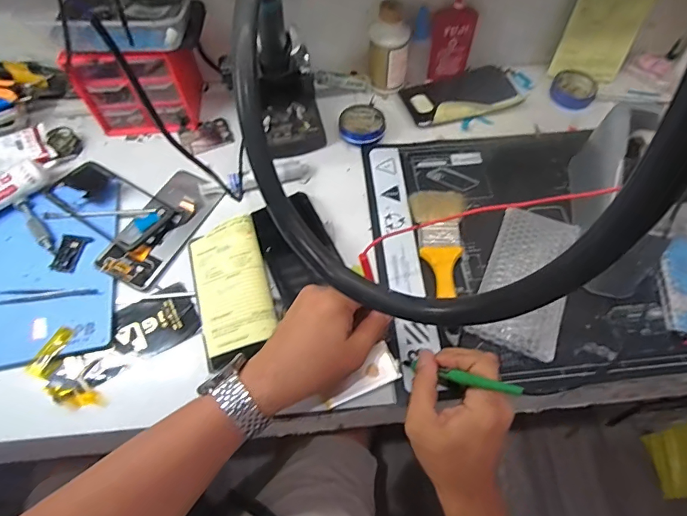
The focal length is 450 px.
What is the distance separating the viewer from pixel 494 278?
0.491 meters

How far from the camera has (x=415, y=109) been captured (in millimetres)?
629

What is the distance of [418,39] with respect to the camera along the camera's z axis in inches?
23.92

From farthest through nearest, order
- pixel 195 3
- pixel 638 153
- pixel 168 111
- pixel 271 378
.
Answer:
pixel 168 111
pixel 195 3
pixel 638 153
pixel 271 378

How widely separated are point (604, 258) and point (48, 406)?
517 mm

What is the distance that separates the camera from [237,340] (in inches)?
18.43

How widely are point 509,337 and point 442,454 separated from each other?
0.144m

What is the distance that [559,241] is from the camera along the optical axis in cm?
50.2

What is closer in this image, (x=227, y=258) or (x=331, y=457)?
(x=227, y=258)

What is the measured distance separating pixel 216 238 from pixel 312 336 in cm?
20.2

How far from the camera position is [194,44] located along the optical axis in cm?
57.7

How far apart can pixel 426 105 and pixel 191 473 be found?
1.710 ft

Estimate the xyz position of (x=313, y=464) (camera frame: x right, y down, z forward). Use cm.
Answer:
(-3.9, 27.8, 61.1)

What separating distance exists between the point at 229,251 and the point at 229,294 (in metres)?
0.052

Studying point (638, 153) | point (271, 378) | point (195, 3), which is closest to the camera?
point (271, 378)

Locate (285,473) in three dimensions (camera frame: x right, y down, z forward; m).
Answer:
(-0.077, 0.290, 0.616)

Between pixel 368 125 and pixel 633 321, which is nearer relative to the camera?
pixel 633 321

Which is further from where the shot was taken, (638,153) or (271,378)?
(638,153)

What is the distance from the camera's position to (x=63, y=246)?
1.766 feet

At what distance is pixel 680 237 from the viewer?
1.701 feet

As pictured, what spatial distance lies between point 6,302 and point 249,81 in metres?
0.406

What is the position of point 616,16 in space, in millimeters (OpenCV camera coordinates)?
(370, -326, 598)

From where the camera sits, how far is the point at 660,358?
1.516ft
